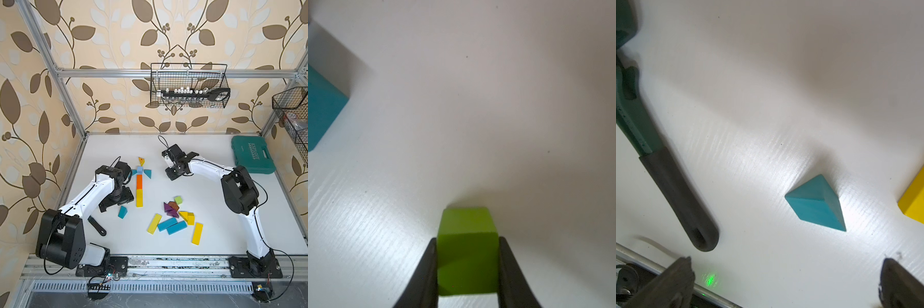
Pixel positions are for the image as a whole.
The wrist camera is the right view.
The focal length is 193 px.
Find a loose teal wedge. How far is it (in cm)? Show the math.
Pixel: (815, 204)
Edge pixels: (802, 184), (833, 228)
Size in the image = sqrt((833 - 802)^2 + (228 - 184)^2) = 54 px
True size ≈ 4.1 cm
Depth = focal length * true size / size in the image = 193 * 4.1 / 54 = 14.7 cm
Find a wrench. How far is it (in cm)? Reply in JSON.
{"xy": [630, 106], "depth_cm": 15.2}
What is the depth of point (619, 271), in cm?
22.6
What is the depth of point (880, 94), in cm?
13.7
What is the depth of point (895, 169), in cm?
15.4
